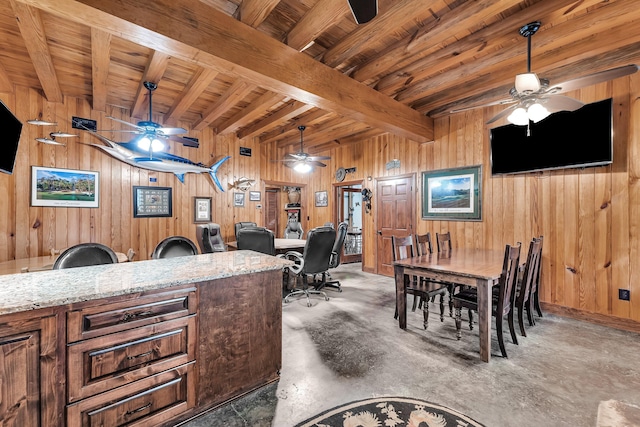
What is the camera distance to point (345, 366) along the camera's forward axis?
220 centimetres

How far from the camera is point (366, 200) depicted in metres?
5.78

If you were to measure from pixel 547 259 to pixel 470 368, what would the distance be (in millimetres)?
2260

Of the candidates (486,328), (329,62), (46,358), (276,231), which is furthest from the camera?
(276,231)

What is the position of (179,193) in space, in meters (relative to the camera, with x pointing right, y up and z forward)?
(-2.60, 0.37, 5.07)

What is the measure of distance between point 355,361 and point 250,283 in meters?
1.18

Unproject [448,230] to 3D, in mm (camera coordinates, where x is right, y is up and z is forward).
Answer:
(2104, -278, 4488)

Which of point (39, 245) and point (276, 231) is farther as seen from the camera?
point (276, 231)

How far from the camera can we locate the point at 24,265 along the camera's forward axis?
9.40 feet

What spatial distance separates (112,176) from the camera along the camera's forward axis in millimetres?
4375

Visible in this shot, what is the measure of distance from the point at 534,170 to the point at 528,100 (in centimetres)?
145

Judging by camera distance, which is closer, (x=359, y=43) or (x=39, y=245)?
(x=359, y=43)

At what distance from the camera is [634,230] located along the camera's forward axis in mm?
2936

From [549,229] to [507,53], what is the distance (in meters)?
2.21

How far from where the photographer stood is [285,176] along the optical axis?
6645mm

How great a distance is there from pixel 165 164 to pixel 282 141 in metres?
2.63

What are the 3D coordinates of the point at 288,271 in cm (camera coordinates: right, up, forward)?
(-53, -97, 458)

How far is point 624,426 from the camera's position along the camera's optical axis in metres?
1.59

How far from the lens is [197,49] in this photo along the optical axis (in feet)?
6.76

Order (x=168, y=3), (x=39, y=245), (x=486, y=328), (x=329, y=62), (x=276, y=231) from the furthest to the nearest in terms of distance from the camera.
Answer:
1. (x=276, y=231)
2. (x=39, y=245)
3. (x=329, y=62)
4. (x=486, y=328)
5. (x=168, y=3)

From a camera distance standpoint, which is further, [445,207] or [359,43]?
[445,207]

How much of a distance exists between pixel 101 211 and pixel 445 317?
203 inches

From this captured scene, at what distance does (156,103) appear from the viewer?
4.30 metres
